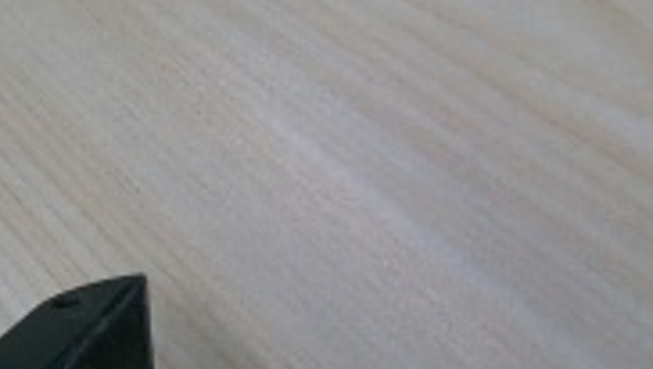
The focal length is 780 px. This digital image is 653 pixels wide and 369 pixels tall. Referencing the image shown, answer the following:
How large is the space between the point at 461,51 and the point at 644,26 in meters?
0.033

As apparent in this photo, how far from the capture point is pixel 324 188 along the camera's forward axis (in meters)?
0.122

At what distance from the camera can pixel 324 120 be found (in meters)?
0.129

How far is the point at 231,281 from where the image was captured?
114 mm

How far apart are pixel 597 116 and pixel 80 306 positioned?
0.087m

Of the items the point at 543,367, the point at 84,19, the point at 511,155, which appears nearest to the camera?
the point at 543,367

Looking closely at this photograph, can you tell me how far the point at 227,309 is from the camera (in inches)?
4.37

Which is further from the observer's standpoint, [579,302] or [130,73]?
[130,73]

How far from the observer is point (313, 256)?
0.377ft

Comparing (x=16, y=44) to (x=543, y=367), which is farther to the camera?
(x=16, y=44)

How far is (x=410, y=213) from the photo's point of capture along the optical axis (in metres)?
0.118

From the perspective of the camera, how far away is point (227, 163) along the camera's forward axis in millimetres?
125

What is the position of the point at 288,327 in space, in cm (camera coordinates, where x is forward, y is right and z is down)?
(10.9, -0.5, 2.0)

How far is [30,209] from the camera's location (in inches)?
4.84

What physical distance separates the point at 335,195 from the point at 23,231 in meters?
0.047

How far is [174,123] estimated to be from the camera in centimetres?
13.1

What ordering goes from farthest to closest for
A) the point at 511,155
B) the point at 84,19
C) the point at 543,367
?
the point at 84,19 → the point at 511,155 → the point at 543,367

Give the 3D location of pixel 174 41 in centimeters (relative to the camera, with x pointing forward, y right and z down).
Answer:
(14.1, -2.6, -2.5)

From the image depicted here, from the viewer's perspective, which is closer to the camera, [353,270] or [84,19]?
[353,270]

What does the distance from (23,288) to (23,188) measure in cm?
1.8

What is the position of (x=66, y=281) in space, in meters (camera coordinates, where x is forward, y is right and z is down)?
(0.115, -0.037, 0.014)

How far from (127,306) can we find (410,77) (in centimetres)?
7.1
